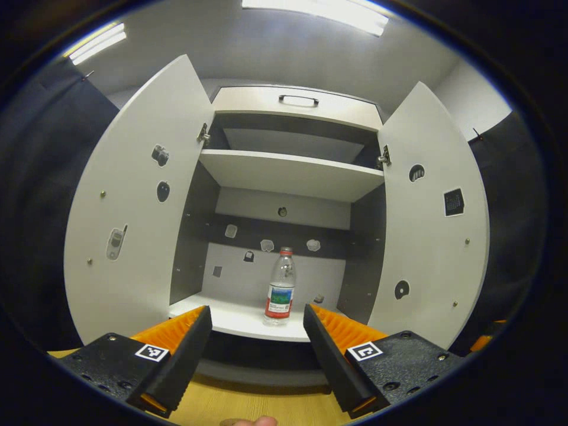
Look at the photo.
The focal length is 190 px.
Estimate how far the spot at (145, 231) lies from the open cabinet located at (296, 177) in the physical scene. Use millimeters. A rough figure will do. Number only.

414

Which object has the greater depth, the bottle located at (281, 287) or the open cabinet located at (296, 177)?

open cabinet

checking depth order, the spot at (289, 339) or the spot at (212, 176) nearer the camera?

spot at (289, 339)

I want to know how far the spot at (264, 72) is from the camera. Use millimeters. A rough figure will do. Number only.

1382

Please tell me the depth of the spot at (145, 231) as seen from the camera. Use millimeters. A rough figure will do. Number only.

251

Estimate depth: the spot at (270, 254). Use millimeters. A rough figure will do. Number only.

635

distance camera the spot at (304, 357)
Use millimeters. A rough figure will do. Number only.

499

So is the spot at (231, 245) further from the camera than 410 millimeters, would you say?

Yes.

